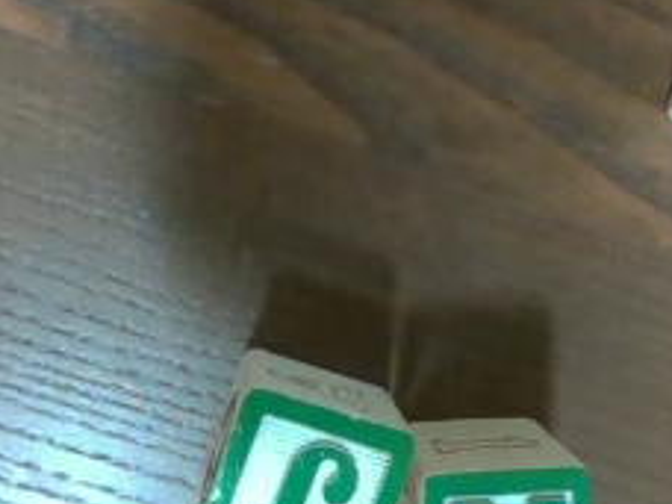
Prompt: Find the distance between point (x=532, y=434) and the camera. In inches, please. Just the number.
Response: 7.1

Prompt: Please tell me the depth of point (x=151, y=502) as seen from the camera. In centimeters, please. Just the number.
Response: 18.5

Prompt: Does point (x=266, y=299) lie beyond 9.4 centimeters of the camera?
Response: yes

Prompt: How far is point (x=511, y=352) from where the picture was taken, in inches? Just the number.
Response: 7.5

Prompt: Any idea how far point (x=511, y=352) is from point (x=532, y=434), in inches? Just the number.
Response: 0.7

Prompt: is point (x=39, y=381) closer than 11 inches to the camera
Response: yes

